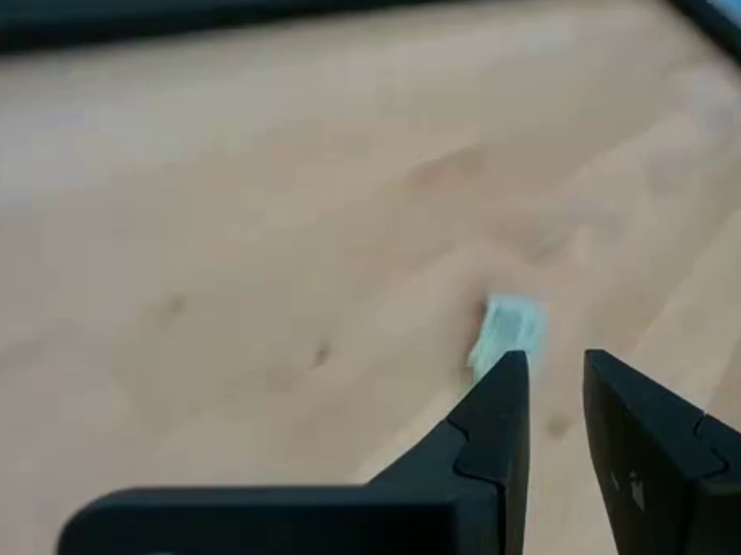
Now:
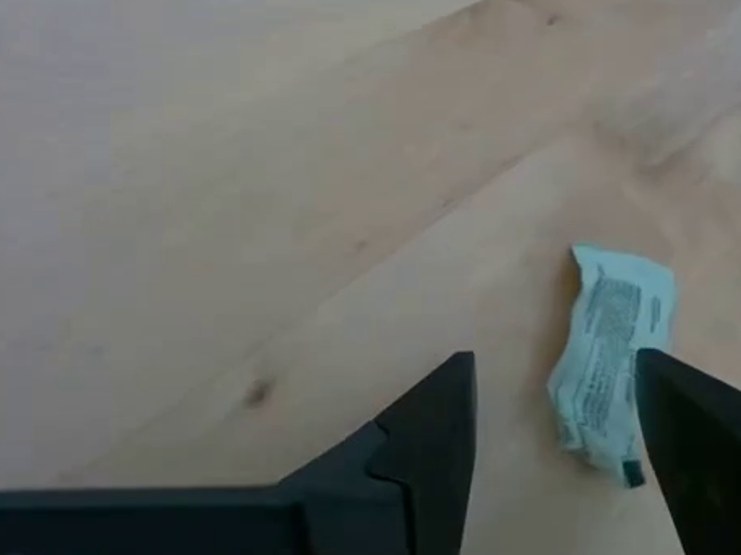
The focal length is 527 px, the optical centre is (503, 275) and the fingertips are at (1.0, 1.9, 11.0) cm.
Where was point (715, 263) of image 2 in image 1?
[570, 306]
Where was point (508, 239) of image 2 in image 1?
[448, 287]
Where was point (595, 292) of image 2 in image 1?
[495, 317]
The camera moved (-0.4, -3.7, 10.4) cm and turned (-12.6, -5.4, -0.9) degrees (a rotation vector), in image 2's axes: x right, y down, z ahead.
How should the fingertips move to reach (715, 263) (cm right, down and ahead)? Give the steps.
Match in image 1: (570, 306)
Lens distortion: small
Without the rotation = (570, 306) rotated by (12.6, 5.4, 0.9) degrees = (623, 190)
Shift in x = 623 − 715 = -92 px
Pixels from centre = 623 − 503 = 120 px
Depth = (focal length × move right − pixels from centre × move ahead) / shift = (527 × (-0.4) − 120 × 10.4) / (-92) = (-210.8 − 1248) / (-92) = -1458.8 / (-92) = 15.9 cm
Right of the camera = (x − centre x) × depth / focal length = (715 − 503) × 15.9 / 527 = 6.4 cm
Down from the camera = (y − centre y) × depth / focal length = (263 − 275) × 15.9 / 527 = -0.4 cm
Offset = (right, down, depth) − fingertips = (6.4, -0.4, 15.9) − (1.0, 1.9, 11.0) = (5.4, -2.3, 4.9) cm
Between the fingers? no
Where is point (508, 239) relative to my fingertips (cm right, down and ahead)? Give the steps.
Match in image 1: (448, 287)
Lens distortion: small
Without the rotation = (448, 287) rotated by (12.6, 5.4, 0.9) degrees = (498, 169)
Shift in y = 169 − 239 = -70 px
Pixels from centre = 169 − 275 = -106 px
Depth = (focal length × move down − pixels from centre × move ahead) / shift = (527 × (-3.7) − (-106) × 10.4) / (-70) = (-1949.9 − (-1102.4)) / (-70) = -847.5 / (-70) = 12.1 cm
Right of the camera = (x − centre x) × depth / focal length = (508 − 503) × 12.1 / 527 = 0.1 cm
Down from the camera = (y − centre y) × depth / focal length = (239 − 275) × 12.1 / 527 = -0.8 cm
Offset = (right, down, depth) − fingertips = (0.1, -0.8, 12.1) − (1.0, 1.9, 11.0) = (-0.9, -2.7, 1.1) cm
Between the fingers? no
